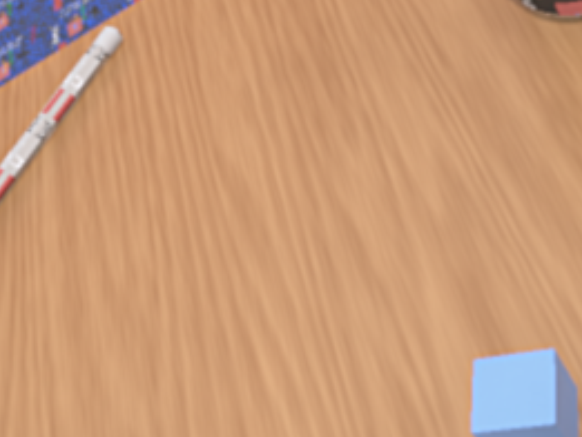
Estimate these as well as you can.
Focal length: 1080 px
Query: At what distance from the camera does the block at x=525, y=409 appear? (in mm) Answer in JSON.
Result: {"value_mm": 294}
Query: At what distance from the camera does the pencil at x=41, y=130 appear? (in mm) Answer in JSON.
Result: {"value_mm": 524}
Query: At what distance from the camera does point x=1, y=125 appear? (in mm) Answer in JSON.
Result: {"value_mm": 560}
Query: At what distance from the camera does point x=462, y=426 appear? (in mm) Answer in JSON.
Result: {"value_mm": 327}
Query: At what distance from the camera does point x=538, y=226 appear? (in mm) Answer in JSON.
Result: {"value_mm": 359}
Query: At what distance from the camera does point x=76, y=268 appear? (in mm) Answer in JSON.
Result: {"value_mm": 461}
